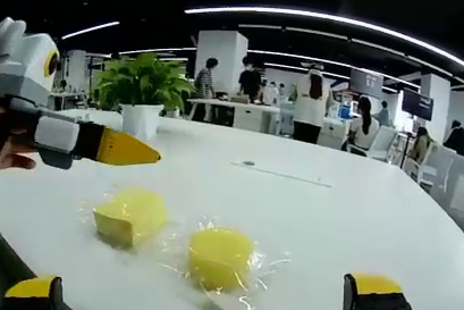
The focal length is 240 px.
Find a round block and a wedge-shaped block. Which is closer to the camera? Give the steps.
Round block: at (221, 257), depth ~ 25.4 cm
Wedge-shaped block: at (128, 216), depth ~ 30.5 cm
Depths: 25.4 < 30.5
Closer: round block
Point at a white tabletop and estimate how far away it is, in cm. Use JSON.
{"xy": [372, 218], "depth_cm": 42.1}
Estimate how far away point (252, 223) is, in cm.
39.3
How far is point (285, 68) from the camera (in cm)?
579.5
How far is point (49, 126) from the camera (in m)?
0.149
